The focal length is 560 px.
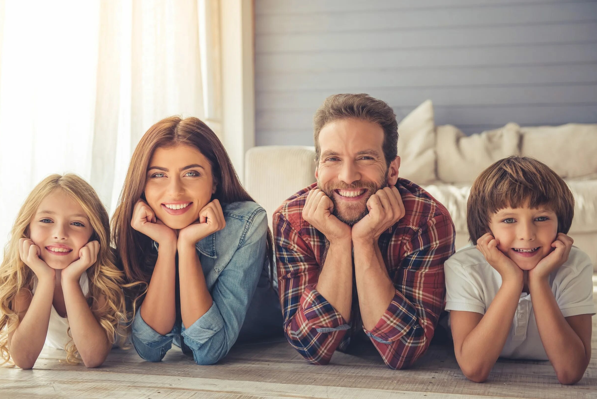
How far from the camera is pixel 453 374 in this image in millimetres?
1366

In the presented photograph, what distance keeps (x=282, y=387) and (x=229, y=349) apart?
25cm

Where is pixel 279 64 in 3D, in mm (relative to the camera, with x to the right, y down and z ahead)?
(-145, -1020, 4285)

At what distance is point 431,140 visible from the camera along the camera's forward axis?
3.57 meters

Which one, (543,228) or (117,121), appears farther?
(117,121)

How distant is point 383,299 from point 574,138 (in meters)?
2.52

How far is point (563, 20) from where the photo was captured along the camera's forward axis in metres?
3.84

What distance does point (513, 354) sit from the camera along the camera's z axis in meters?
1.47

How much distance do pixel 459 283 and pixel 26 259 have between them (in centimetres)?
106

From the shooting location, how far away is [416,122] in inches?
143

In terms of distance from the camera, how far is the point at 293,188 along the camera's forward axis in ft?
9.11

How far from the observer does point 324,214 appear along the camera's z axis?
4.61 feet

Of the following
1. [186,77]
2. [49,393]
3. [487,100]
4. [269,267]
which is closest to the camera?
[49,393]

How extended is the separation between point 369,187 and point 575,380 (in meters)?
0.65

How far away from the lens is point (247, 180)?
2.90 metres

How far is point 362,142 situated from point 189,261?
533 mm

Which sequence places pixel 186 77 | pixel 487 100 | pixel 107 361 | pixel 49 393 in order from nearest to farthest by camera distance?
pixel 49 393, pixel 107 361, pixel 186 77, pixel 487 100

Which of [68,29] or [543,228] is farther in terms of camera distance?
[68,29]

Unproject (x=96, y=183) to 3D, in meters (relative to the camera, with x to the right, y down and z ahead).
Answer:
(-0.87, -0.07, 2.42)

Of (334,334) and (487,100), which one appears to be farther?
(487,100)

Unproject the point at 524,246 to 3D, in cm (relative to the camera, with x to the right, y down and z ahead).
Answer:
(52, 11, 129)

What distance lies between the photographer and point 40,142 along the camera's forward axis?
2.11 m

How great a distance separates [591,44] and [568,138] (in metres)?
0.90
